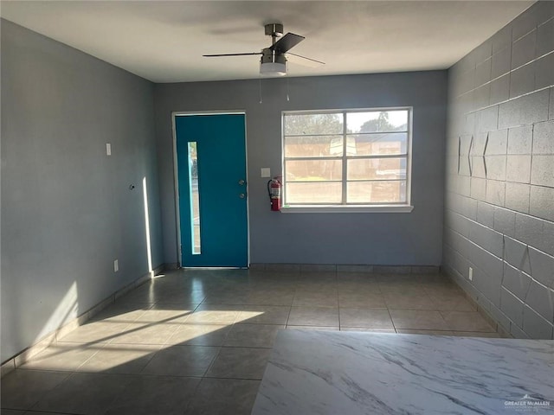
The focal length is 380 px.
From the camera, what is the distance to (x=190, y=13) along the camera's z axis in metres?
2.55

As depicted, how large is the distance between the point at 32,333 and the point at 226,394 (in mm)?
1615

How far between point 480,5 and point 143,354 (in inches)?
134

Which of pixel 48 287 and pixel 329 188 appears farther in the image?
pixel 329 188

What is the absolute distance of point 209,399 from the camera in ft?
7.47

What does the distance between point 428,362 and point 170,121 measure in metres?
4.51

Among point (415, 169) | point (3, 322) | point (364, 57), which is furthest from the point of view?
point (415, 169)

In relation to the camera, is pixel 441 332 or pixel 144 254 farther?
pixel 144 254

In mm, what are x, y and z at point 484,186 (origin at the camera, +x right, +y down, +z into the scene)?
(1827, -187, 3342)

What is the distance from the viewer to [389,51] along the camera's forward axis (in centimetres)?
354

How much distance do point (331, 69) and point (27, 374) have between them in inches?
154

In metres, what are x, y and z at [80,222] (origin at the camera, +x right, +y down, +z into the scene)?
(-1.75, 0.13, 3.37)

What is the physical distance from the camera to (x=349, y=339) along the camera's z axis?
1.13 m

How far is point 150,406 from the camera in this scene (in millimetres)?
2223

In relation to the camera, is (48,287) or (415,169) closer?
(48,287)

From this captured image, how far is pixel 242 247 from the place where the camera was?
16.3 ft

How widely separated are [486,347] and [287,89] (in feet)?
13.3

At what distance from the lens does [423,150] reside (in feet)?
14.8

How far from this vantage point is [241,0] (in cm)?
237

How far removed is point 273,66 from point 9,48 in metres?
1.84

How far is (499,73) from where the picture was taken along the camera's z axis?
3.04 m

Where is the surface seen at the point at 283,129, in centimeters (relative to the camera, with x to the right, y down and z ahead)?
(8, -98, 476)

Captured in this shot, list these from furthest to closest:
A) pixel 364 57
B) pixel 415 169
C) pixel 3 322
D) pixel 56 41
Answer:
pixel 415 169
pixel 364 57
pixel 56 41
pixel 3 322
